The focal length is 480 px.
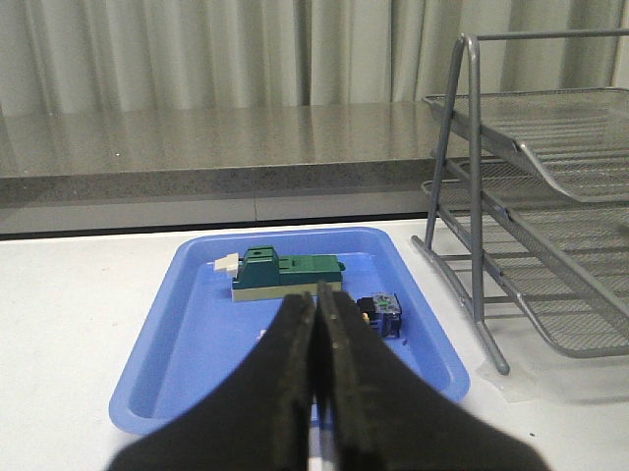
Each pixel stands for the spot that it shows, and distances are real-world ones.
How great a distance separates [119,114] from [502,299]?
0.984 meters

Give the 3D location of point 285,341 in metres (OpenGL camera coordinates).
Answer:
(-0.006, -0.025, -0.095)

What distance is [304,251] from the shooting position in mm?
621

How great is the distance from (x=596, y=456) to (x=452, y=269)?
260 mm

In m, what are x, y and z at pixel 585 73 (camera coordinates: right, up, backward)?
(0.719, 0.375, -1.295)

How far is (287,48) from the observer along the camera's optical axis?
1.135 m

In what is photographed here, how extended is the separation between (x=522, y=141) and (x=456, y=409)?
0.334 metres

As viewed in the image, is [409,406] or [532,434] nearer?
[409,406]

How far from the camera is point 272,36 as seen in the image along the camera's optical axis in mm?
1145

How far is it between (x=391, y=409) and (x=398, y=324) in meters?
0.392

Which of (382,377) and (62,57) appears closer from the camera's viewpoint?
(382,377)

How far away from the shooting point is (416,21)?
45.44 inches

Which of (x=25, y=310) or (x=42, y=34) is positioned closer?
(x=25, y=310)

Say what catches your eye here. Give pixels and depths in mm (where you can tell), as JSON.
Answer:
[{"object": "blue tray", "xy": [198, 325], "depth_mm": 483}, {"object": "silver wire rack", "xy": [536, 187]}]

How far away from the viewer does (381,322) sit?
17.55 inches

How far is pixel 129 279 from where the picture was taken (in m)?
0.583

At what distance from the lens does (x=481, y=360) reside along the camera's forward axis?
1.393ft

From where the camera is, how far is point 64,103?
116.7cm
